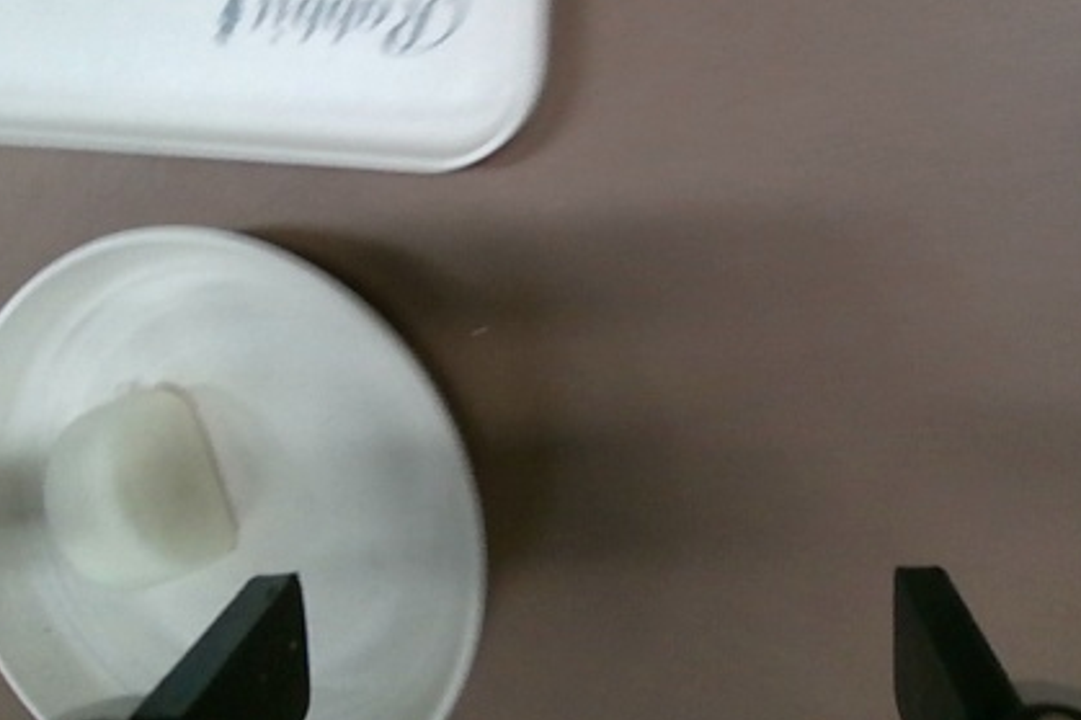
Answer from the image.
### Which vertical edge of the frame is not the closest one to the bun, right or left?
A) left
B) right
B

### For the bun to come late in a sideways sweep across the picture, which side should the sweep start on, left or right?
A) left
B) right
B

